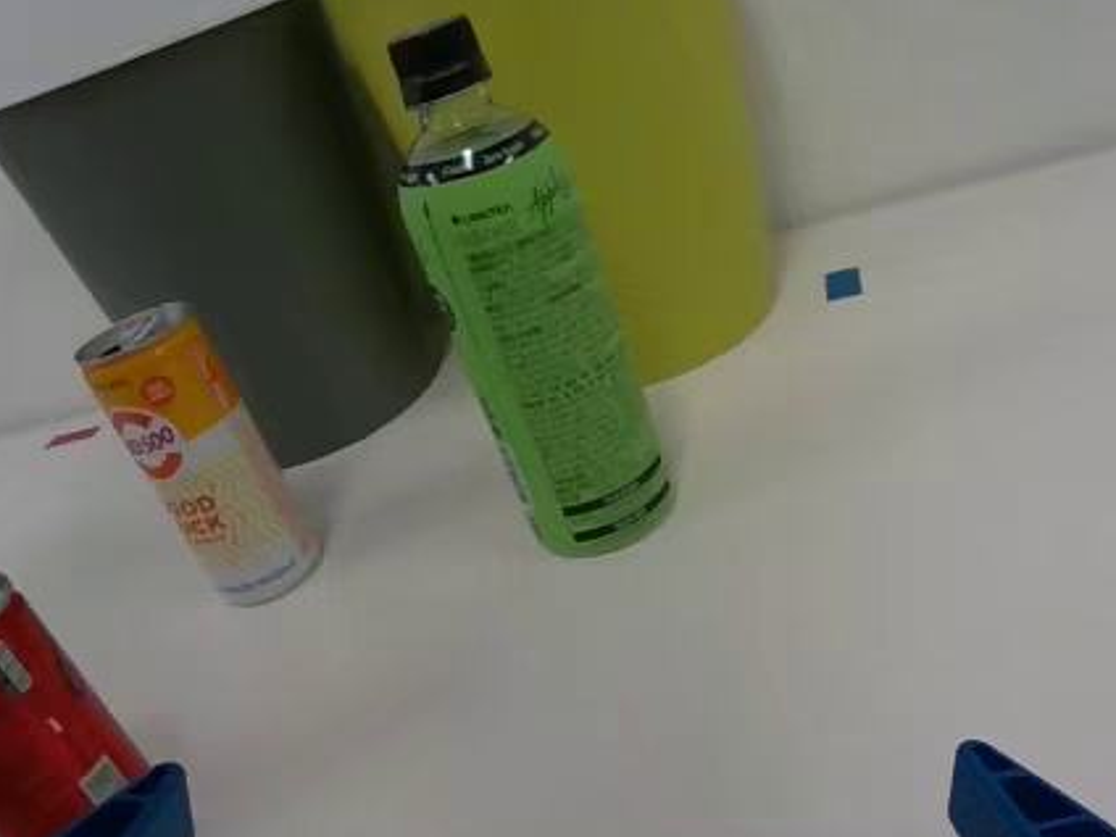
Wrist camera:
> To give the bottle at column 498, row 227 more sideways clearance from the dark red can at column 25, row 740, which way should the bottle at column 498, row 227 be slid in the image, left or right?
Right
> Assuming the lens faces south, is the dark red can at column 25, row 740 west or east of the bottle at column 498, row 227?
East
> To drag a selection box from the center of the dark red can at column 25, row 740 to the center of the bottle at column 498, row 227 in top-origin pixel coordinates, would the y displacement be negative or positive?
Negative
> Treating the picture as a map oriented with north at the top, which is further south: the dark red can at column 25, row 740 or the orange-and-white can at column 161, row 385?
The dark red can
